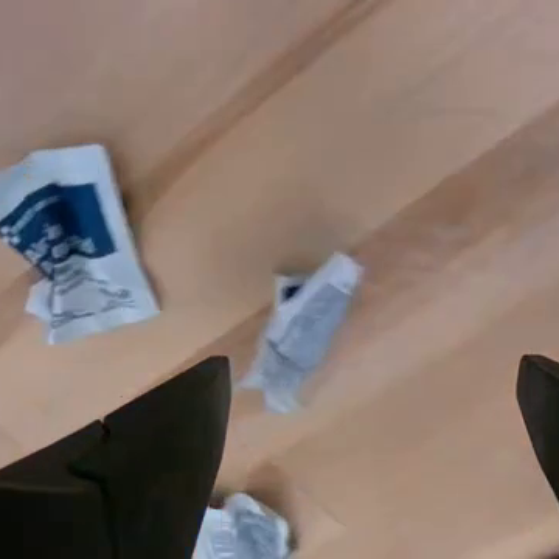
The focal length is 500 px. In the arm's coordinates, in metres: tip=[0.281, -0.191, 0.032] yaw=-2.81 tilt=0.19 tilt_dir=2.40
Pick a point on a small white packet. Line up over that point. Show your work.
Small white packet: pixel (312, 300)
Going straight down, the gripper lands at: (352, 296)
Gap right in the picture ≈ -0.011 m
Gap up in the picture ≈ 0.001 m
Picture right, in the arm's axes = (cos(yaw), sin(yaw)) = (cos(-2.81), sin(-2.81)) = (-0.946, -0.326)
Picture up, in the arm's axes = (-sin(yaw), cos(yaw)) = (0.326, -0.946)
Move = gap right · picture right + gap up · picture up = -0.011 · (-0.946, -0.326) + 0.001 · (0.326, -0.946) = (0.011, 0.003) m
New position = tip + move = (0.281, -0.191) + (0.011, 0.003) = (0.292, -0.188) m
Length of the move = √(0.011² + 0.003²) = 0.011 m
Lined up already (within 0.02 m)? 0.011 < 0.02, so yes
